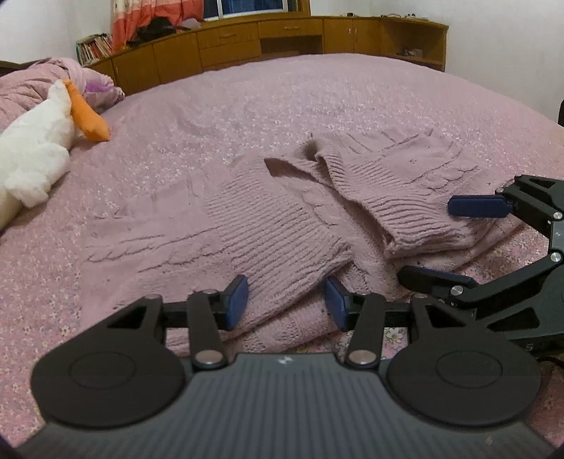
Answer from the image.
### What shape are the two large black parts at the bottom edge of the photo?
Rounded, like domes

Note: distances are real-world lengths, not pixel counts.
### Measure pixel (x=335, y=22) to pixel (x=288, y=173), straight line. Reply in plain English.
The estimated distance from pixel (x=288, y=173) to pixel (x=335, y=22) is 98.8 inches.

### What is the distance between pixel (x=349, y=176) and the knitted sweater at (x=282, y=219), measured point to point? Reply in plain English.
Measured in 3D, the distance from pixel (x=349, y=176) to the knitted sweater at (x=282, y=219) is 3.1 inches.

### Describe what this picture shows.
A black gripper is over a partly folded pinkish-grey knit garment on a speckled surface of a similar colour, with a wooden piece of furniture in the background.

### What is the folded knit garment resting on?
A speckled pinkish-grey surface

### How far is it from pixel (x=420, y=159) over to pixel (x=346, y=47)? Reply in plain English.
distance from pixel (x=420, y=159) to pixel (x=346, y=47) is roughly 94.8 inches

